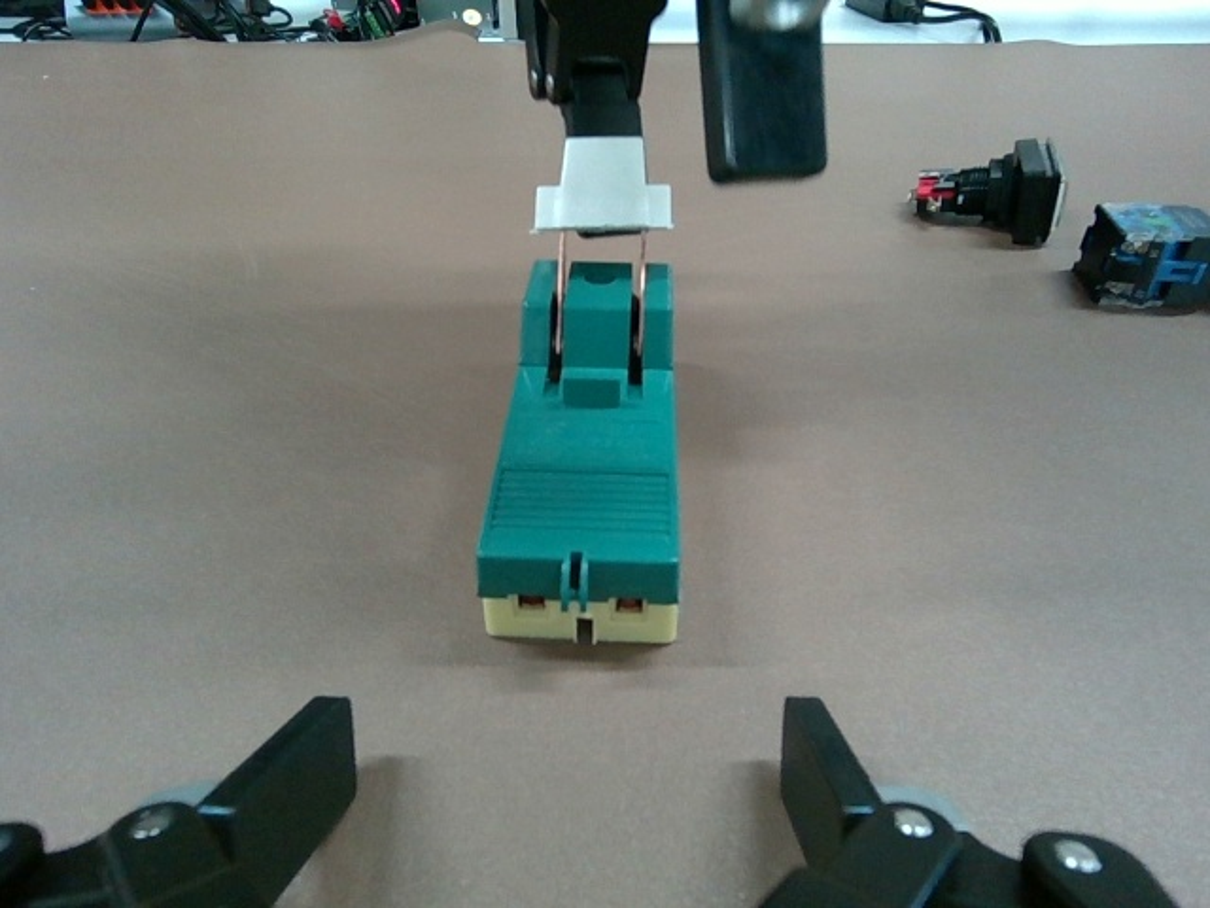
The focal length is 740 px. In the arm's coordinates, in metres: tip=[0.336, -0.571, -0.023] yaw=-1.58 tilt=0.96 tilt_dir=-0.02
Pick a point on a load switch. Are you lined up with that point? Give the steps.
Load switch: pixel (577, 496)
Going straight down, the gripper lands at: (564, 739)
Offset right in the picture ≈ 0.003 m
Offset up in the picture ≈ 0.035 m
Picture right, in the arm's axes = (cos(yaw), sin(yaw)) = (cos(-1.58), sin(-1.58)) = (-0.009, -1.000)
Picture up, in the arm's axes = (-sin(yaw), cos(yaw)) = (1.000, -0.009)
Move = offset right × picture right + offset up × picture up = 0.003 × (-0.009, -1.000) + 0.035 × (1.000, -0.009) = (0.035, -0.003) m
Goal = tip + move = (0.336, -0.571) + (0.035, -0.003) = (0.371, -0.574) m
Distance to move = √(0.035² + (-0.003)²) = 0.035 m
Lined up (within 0.02 m)? 0.035 ≥ 0.02, so no
